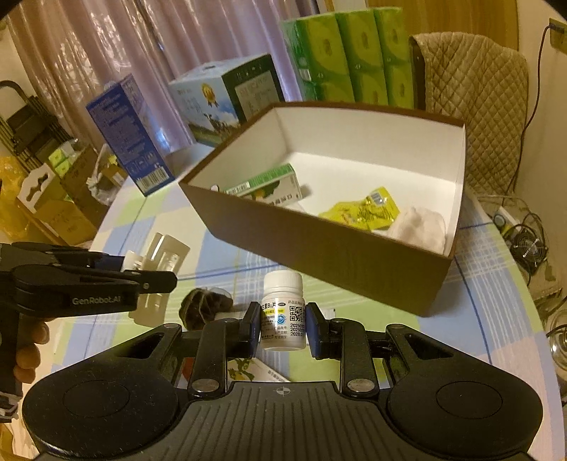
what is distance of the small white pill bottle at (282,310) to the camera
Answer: 12.9cm
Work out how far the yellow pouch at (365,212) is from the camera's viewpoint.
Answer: 34.6cm
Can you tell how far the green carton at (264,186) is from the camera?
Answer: 38.5cm
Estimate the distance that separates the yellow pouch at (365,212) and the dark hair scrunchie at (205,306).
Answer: 23.7cm
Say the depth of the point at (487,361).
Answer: 19.8cm
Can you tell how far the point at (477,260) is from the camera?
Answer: 27.3cm
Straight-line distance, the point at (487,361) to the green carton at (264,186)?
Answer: 37.2cm
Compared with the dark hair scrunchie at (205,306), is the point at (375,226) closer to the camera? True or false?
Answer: False
